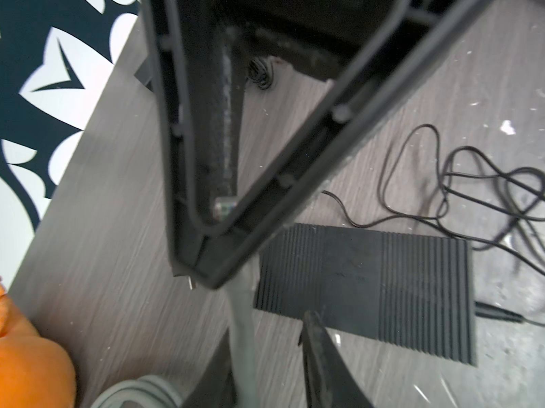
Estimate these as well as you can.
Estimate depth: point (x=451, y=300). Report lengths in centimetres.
about 13.9 cm
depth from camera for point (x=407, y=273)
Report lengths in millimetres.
about 151 mm
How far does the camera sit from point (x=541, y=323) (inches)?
about 5.6 in
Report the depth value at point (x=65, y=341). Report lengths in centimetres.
about 28.7 cm
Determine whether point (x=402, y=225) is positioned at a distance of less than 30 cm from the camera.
yes
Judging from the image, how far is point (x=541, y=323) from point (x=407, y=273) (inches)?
about 3.2 in
